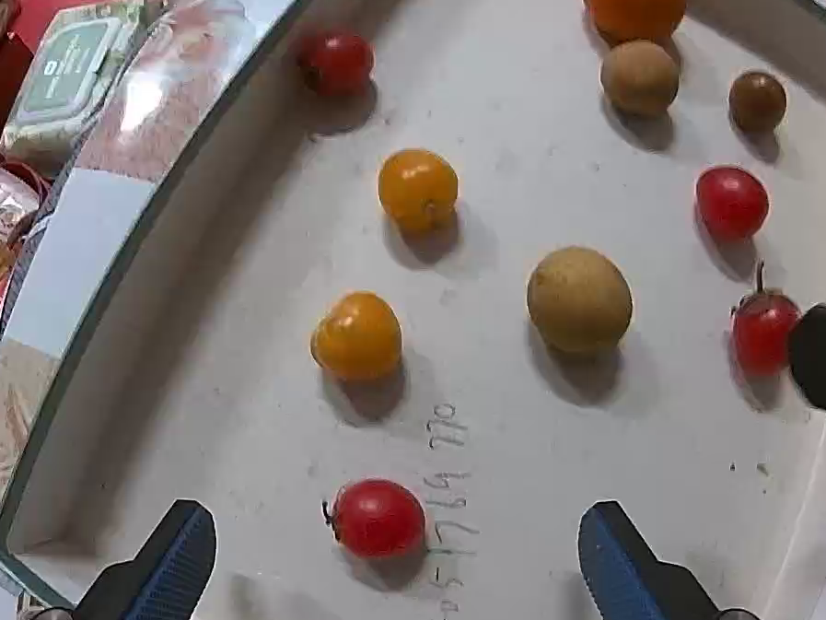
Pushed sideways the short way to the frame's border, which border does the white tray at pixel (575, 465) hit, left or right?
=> right
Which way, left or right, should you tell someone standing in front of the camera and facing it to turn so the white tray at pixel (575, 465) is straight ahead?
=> left
